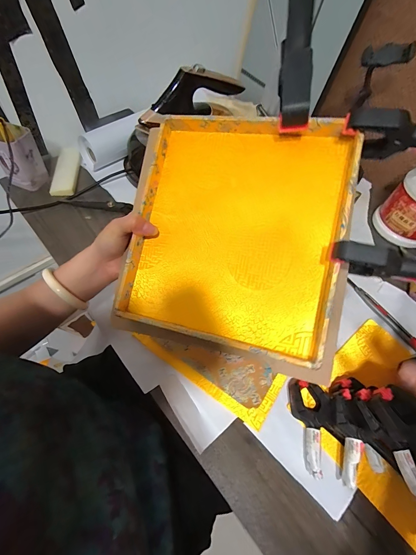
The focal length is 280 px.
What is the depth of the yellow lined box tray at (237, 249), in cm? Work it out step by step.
Opposite edges: (340, 119), (288, 376)
True size ≈ 30.4 cm
Size in pixels = √((340 - 288)² + (376 - 119)²) = 262 px
Distance from the camera = focal length × true size / size in pixels = 280 × 30.4 / 262 = 32.5 cm
